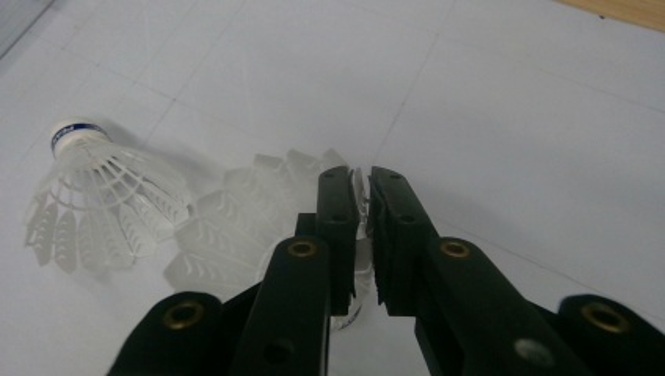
Going straight from the surface at (309, 246) to the surface at (402, 138) covers 12.0 cm.
The camera depth at the surface at (396, 72) is 19.2 cm.
Checking the surface at (402, 138) against the surface at (449, 246), the farther from the camera turns out to be the surface at (402, 138).
Of the two, the surface at (165, 43) and the surface at (309, 246), the farther is the surface at (165, 43).
